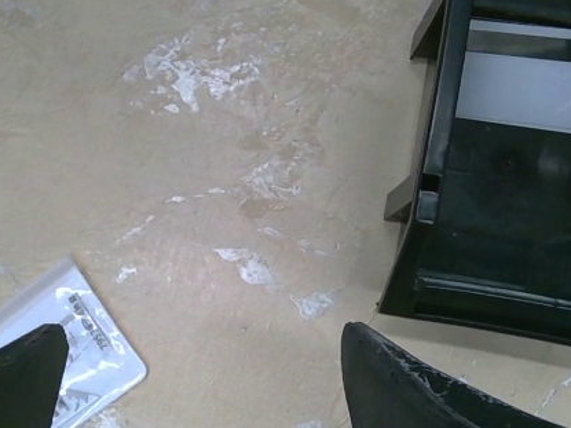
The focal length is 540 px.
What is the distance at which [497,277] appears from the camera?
0.961 ft

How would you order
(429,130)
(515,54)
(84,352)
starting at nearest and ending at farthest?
(429,130) < (84,352) < (515,54)

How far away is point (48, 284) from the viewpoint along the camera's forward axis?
291mm

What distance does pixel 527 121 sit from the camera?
0.992 ft

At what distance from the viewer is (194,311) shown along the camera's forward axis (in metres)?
0.29

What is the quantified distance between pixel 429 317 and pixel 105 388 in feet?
0.58

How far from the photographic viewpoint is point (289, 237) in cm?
29.8

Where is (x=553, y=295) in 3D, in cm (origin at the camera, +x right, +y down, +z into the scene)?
(13.9, 4.3, 29.1)

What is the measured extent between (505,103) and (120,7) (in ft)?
0.74

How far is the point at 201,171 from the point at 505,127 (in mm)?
167

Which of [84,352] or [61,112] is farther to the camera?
[61,112]

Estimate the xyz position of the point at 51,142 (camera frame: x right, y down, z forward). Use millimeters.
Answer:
(-138, -42, 306)

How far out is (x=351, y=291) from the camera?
0.29 meters

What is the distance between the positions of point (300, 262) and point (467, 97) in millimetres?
127

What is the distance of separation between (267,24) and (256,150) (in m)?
0.07

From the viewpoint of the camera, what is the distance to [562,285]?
29.1 cm

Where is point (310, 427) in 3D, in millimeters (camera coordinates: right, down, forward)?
(13, 115, 284)

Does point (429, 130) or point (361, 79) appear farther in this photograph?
point (361, 79)

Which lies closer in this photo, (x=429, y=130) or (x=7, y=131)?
(x=429, y=130)

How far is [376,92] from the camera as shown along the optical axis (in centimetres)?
30.9

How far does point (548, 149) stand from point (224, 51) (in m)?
0.18

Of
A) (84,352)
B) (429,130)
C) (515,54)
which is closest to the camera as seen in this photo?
(429,130)

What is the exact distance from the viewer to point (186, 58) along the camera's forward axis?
12.29 inches
